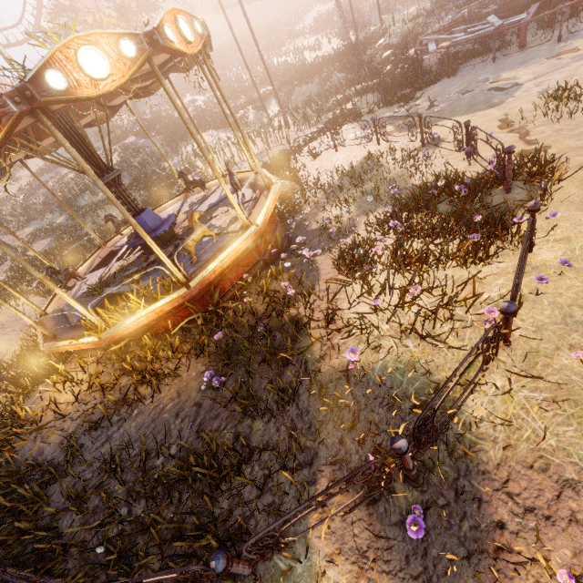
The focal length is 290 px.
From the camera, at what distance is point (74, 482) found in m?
4.58

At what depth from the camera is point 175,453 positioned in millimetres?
4414

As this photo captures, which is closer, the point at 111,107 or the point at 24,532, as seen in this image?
the point at 24,532

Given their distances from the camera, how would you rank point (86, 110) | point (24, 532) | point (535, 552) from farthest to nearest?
point (86, 110) → point (24, 532) → point (535, 552)

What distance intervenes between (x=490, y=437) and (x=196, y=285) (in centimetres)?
519

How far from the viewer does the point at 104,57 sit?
4070 millimetres

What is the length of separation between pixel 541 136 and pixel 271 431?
8917mm

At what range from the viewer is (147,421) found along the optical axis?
16.8 feet

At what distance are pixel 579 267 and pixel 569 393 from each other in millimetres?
2088

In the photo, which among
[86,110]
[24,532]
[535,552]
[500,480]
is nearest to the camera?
[535,552]

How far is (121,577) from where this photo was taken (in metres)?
3.89

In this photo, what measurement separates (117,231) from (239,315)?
7063mm

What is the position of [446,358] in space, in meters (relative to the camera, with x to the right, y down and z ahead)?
(2.02, 0.87, 3.79)

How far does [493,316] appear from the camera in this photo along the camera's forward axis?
11.9ft

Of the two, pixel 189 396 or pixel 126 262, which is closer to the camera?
pixel 189 396

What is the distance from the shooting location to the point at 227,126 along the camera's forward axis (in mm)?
24812

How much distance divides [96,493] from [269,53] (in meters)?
44.9

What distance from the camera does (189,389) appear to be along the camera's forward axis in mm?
5305

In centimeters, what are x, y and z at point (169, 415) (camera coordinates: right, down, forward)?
(-209, 214, 502)

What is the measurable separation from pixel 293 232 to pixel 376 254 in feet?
12.6

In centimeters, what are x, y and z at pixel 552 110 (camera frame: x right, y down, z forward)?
(675, -468, 754)

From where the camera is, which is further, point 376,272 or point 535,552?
point 376,272

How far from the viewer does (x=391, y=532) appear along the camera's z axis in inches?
127
